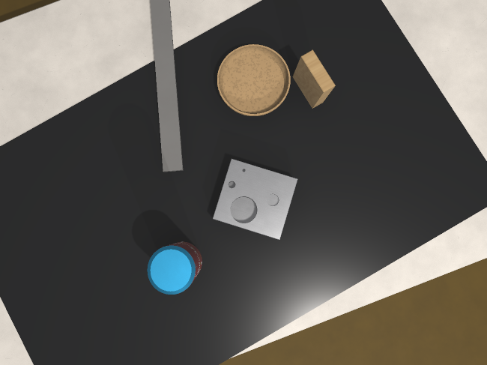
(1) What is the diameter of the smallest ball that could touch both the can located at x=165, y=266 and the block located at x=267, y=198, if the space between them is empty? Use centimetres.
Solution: 4.4
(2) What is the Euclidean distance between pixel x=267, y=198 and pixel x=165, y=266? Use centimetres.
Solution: 17.7
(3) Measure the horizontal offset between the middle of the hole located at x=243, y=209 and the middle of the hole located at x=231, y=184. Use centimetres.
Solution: 3.6
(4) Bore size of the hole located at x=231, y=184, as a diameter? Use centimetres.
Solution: 0.9
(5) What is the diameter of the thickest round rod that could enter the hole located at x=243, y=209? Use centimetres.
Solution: 3.5
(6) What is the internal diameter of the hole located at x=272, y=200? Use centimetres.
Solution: 1.6
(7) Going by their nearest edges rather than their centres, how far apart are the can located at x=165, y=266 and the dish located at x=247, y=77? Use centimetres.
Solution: 18.8
